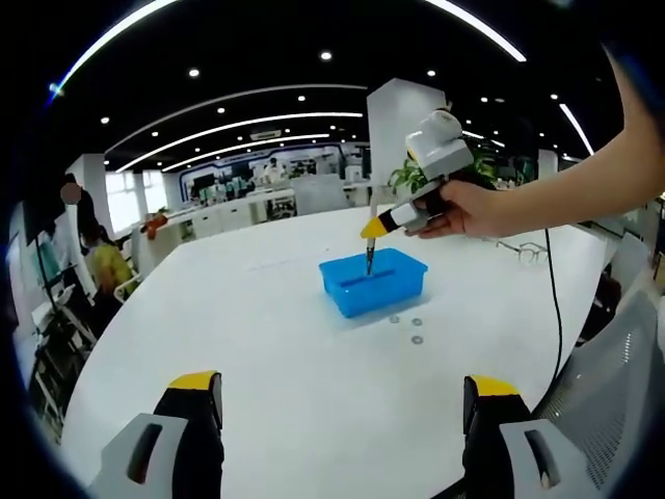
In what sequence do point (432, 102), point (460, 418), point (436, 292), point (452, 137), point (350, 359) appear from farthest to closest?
point (432, 102) > point (436, 292) > point (350, 359) > point (452, 137) > point (460, 418)

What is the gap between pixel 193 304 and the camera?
15.92 inches

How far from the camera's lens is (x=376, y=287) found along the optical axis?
0.337 m

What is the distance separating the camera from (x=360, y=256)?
0.434 meters

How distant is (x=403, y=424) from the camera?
175mm

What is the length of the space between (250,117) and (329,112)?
5.485 feet

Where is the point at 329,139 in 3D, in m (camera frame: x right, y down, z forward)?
(-0.360, -3.130, 4.638)

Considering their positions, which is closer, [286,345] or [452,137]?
[452,137]

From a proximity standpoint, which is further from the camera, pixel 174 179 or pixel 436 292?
pixel 174 179

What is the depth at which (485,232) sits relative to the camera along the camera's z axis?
214 millimetres

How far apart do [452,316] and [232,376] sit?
34.0 centimetres

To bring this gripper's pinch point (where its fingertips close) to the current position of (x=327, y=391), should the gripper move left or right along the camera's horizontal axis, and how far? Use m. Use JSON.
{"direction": "left", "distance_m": 0.023}

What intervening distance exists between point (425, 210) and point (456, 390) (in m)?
0.216

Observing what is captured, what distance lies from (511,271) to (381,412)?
1.505ft

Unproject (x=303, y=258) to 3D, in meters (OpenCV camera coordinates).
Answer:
(-0.110, -0.029, 0.583)

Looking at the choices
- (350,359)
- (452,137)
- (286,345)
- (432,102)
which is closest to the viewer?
(452,137)

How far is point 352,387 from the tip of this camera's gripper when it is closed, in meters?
0.135

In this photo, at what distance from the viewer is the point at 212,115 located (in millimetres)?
2841

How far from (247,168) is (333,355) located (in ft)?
17.811

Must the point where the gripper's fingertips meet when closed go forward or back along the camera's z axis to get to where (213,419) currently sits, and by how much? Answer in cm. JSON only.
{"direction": "back", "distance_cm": 5.0}

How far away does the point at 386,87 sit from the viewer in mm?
2314

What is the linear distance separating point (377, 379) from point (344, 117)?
5.410 metres

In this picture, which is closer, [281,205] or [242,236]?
[242,236]

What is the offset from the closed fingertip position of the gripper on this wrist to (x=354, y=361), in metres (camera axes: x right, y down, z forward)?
(0.009, 0.059, 0.148)

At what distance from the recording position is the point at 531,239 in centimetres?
61.7

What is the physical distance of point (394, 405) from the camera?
19.8cm

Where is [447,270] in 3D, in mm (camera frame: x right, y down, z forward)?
(233, 3, 461)
